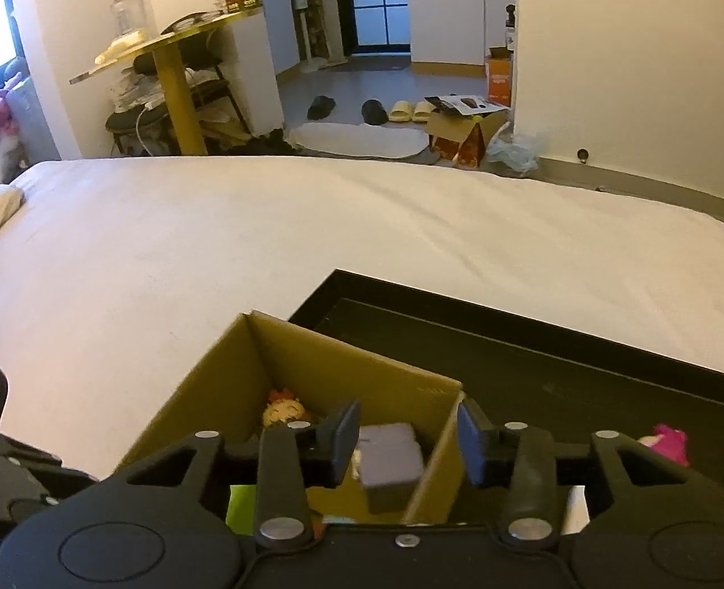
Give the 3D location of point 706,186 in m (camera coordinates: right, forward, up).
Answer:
(1.223, 1.117, 0.409)

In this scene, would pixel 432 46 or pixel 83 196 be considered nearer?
pixel 83 196

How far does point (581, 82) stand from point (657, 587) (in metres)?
1.478

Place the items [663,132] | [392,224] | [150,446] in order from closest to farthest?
1. [150,446]
2. [392,224]
3. [663,132]

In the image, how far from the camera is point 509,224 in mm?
467

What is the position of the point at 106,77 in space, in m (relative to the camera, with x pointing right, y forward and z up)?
(-1.112, 1.389, 0.917)

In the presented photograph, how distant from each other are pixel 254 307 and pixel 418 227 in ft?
0.681

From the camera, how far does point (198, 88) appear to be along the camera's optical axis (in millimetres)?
1433

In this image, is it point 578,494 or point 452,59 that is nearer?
point 578,494

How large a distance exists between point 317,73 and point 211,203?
2517mm

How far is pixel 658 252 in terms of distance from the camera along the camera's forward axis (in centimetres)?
39.4

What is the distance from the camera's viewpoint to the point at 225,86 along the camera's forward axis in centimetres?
154.4

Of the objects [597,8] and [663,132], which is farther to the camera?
[663,132]

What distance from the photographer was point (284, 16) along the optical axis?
8.016ft

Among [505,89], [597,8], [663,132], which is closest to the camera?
[597,8]

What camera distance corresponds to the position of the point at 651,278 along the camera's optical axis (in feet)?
1.212

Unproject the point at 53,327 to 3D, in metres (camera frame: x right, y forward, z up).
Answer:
(-0.422, 0.462, -0.039)

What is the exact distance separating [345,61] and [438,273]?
2.981 metres

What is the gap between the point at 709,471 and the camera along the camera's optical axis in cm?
22.0

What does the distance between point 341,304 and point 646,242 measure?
356 mm

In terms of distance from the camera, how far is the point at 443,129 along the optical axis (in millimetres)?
1421

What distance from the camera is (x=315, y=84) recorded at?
8.078ft

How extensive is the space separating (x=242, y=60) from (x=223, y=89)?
15.5 centimetres
